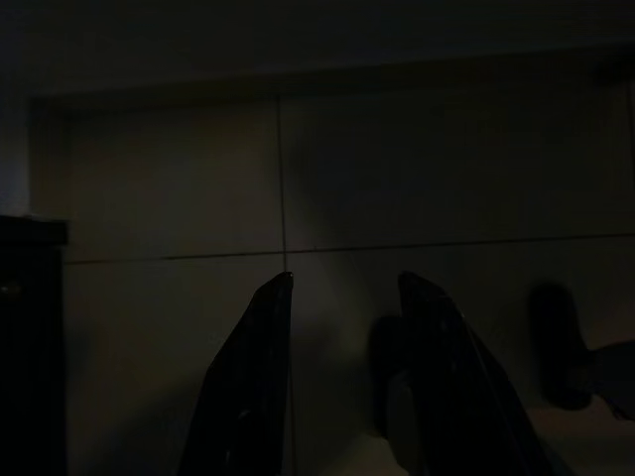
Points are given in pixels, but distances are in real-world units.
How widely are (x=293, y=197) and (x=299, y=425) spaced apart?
0.37 m

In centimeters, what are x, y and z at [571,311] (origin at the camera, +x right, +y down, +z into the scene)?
(39.2, 11.0, 60.5)

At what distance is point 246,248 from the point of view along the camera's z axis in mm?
657

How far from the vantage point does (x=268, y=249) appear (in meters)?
0.65

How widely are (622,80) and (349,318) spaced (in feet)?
1.88

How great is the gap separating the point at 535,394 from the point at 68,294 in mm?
783

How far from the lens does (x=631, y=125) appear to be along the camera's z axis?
0.61 metres

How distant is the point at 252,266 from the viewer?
65.5 centimetres

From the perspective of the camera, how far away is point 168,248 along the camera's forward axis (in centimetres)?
67.2

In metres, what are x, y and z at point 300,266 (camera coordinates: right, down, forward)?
(-0.026, 0.042, 0.648)

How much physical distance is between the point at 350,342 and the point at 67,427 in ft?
1.67

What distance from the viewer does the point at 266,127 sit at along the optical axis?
2.182ft

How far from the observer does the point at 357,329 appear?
0.64 meters

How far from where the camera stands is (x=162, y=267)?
672 mm

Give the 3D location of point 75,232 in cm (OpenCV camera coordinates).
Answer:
(-41.4, -1.3, 68.2)

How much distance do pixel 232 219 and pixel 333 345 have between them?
26.4 cm

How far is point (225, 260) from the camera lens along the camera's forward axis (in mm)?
660

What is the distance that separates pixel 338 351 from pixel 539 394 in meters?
0.32
